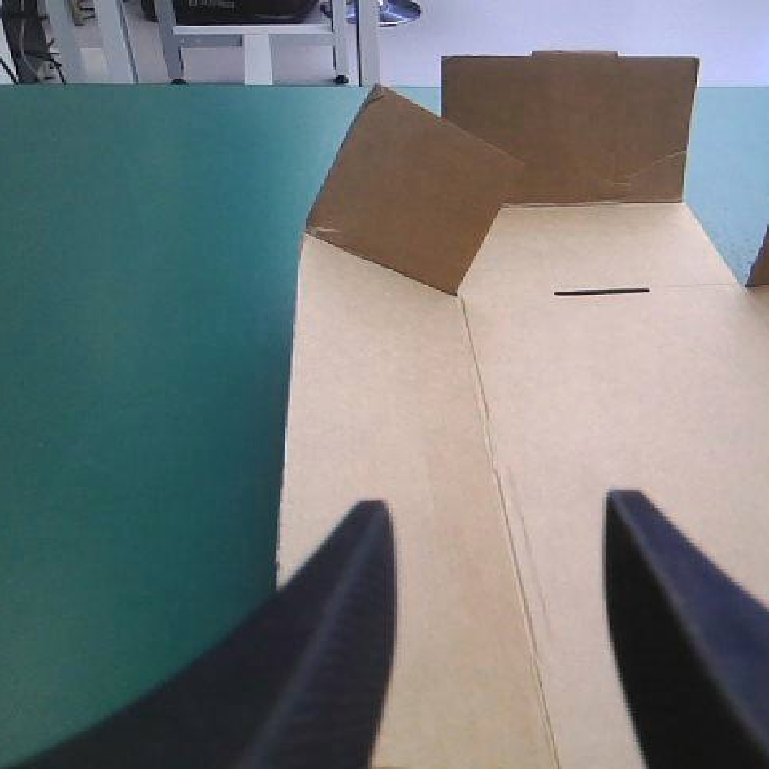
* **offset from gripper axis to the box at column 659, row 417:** Right: 8.6 cm and down: 10.6 cm.
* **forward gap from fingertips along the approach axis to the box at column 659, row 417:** 26.3 cm.
